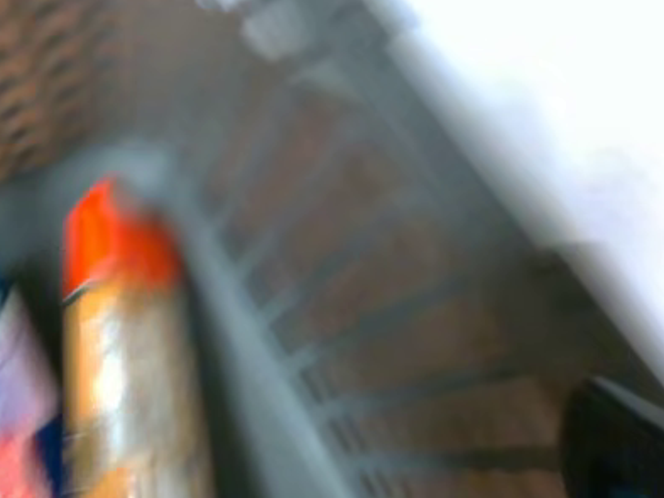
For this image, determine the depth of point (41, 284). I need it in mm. 337 mm.
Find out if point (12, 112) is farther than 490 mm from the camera No.
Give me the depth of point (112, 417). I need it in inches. 11.1 in.
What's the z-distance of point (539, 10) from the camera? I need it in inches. 15.0 in.
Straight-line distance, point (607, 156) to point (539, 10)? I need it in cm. 10.8 cm.
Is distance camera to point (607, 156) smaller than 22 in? Yes.
